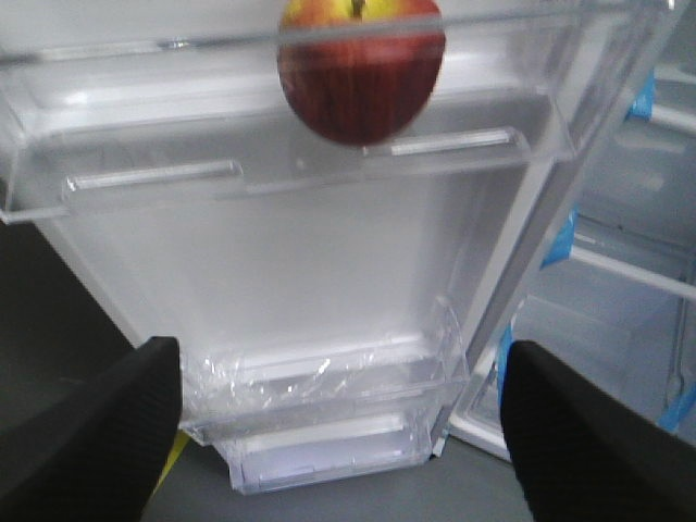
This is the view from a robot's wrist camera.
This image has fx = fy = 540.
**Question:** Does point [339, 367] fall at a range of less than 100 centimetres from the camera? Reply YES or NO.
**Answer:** YES

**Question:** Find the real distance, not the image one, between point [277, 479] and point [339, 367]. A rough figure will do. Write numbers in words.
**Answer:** Thirty-six centimetres

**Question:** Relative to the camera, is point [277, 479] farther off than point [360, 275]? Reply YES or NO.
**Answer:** YES

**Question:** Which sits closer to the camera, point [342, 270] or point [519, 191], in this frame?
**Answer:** Point [519, 191]

